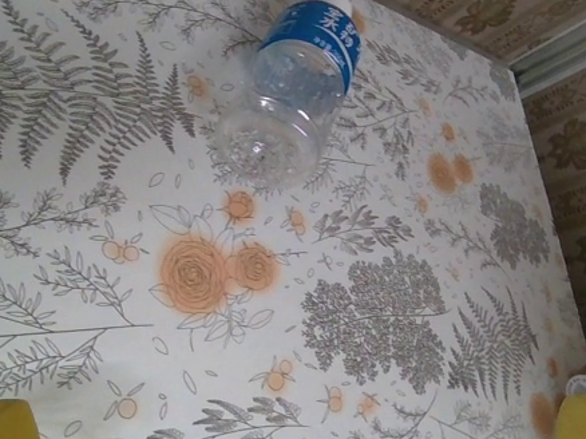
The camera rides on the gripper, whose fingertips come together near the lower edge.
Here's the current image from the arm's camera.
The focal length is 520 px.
- How much more forward travel do the fingers need to be level with the blue label located at (x=313, y=31)? Roughly is fine. Reply in plain English.
- Along where the gripper points, the separation between its tips and the blue label located at (x=313, y=31) is 27 centimetres.
- Looking at the image, is the blue label located at (x=313, y=31) situated on the gripper's left or right? Reply in plain English.
- Aligning the TCP with the blue label located at (x=313, y=31) requires a shift to the right.
